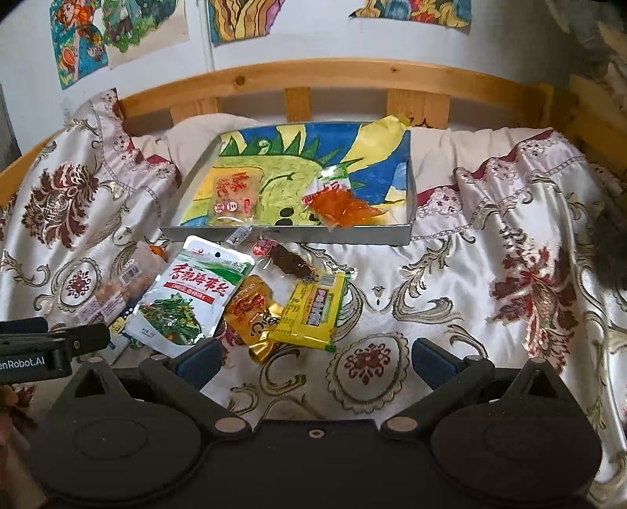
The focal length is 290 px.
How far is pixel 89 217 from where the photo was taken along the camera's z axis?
0.390 meters

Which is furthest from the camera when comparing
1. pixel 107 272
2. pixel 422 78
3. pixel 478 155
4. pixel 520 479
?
pixel 422 78

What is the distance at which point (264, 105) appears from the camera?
0.499m

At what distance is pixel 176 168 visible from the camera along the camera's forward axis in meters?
0.448

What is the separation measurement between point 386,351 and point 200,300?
197 mm

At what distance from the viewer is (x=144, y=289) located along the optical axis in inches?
12.63

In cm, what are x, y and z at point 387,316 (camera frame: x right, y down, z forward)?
(6.8, 4.4, 27.7)

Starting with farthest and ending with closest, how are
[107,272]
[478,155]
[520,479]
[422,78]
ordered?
1. [422,78]
2. [478,155]
3. [107,272]
4. [520,479]

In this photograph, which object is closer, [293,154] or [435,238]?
[435,238]

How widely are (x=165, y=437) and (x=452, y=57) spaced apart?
0.648 m

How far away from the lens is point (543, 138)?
302 millimetres

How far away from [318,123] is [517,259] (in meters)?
0.390

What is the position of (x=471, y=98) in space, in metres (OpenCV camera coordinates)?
(0.281, -0.312, 0.410)

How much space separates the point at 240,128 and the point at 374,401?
1.718 feet

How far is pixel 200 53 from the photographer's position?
1.525ft

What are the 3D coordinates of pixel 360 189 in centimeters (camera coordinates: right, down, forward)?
(6.1, -11.4, 40.0)

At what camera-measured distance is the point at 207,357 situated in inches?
4.40

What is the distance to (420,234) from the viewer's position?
0.343 m

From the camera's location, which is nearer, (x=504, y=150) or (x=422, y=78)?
(x=504, y=150)

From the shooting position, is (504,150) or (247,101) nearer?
(504,150)

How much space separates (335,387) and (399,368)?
49 mm

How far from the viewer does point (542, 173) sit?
0.284 metres

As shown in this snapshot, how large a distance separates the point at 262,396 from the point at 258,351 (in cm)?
4.8
